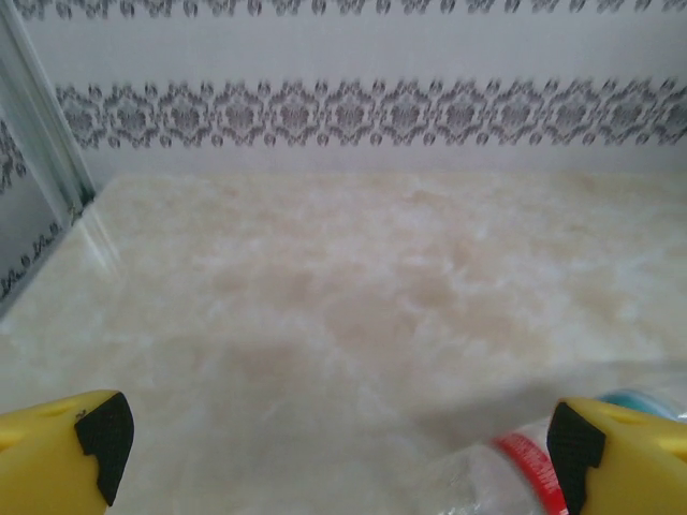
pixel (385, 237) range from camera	0.407 metres
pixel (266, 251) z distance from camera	0.395 metres
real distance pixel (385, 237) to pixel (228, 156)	0.215 metres
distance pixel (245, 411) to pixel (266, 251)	0.161 metres
